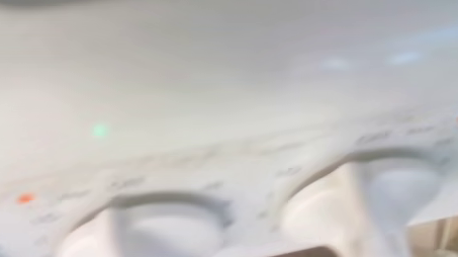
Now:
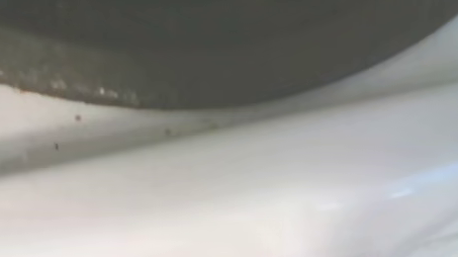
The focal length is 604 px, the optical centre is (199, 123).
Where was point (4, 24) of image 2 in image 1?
out of view
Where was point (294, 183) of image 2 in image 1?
[417, 15]
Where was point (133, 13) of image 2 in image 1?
out of view
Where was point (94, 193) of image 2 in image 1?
[229, 11]
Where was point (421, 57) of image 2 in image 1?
out of view
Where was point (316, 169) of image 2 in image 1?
[439, 2]
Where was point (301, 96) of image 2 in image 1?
out of view
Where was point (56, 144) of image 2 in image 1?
out of view
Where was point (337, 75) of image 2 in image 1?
out of view
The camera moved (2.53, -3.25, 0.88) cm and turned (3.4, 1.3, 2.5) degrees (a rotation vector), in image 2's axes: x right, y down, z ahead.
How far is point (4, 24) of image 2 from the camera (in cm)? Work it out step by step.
Match in image 1: out of view, so can't triangulate
Depth ~ 13.9 cm
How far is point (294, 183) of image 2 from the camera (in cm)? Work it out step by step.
Match in image 1: (417, 15)
Lens distortion: small
Without the rotation = (417, 15) rotated by (-3.4, -1.3, -2.5) degrees = (396, 43)
Shift in y = 43 - 183 = -140 px
Pixels from centre = 43 - 123 = -80 px
Depth = (focal length * move down - pixels from centre * move ahead) / shift = (604 * (-3.25) - (-80) * 0.88) / (-140) = (-1963 - (-70.4)) / (-140) = -1892.6 / (-140) = 13.5 cm
